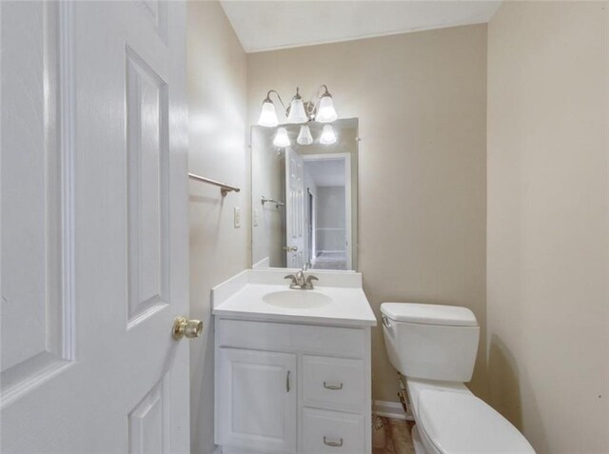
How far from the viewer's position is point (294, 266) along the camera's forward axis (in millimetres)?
1649

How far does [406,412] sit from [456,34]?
7.38ft

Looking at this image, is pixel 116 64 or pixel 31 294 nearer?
pixel 31 294

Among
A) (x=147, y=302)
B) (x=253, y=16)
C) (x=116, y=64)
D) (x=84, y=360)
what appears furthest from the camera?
(x=253, y=16)

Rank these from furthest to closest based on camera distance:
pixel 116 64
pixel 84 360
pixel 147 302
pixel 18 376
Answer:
pixel 147 302, pixel 116 64, pixel 84 360, pixel 18 376

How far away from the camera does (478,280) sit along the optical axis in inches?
57.4

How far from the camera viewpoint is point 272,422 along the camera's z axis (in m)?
1.14

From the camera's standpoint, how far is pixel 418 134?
150 cm

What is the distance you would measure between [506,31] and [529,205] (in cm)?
92

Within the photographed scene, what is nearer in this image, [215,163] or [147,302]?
[147,302]

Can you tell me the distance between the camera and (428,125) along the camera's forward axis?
4.88 feet

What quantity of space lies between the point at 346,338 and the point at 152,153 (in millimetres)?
995

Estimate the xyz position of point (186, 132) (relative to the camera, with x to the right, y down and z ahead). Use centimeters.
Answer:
(-32, -25, 67)

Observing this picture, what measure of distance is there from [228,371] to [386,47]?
6.61 feet

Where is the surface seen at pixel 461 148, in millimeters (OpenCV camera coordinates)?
(923, -460, 1464)

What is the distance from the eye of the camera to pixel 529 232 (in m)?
1.12

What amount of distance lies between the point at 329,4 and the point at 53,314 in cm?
170

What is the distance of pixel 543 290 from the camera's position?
1036 millimetres

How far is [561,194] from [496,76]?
0.80 meters

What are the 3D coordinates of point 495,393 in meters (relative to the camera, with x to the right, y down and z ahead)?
(1.07, 0.93, 1.39)

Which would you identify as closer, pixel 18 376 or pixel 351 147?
pixel 18 376

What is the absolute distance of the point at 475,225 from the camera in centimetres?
146

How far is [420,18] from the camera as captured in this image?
1406mm
